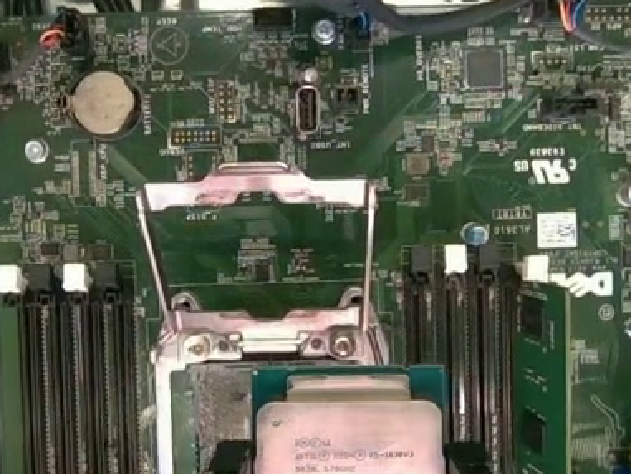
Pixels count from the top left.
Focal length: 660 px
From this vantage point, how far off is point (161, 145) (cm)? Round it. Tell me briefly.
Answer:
The estimated depth of point (161, 145) from the camera is 21 cm.
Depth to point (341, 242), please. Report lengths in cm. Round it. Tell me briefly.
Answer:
Point (341, 242) sits 21 cm from the camera.
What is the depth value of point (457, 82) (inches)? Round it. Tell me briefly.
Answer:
Point (457, 82) lies at roughly 8 in from the camera.
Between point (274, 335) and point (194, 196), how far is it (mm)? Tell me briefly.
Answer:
The vector from point (194, 196) to point (274, 335) has a length of 51 mm.
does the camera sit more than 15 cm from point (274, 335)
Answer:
Yep
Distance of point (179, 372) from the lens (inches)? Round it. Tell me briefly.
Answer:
Point (179, 372) sits 8 in from the camera.
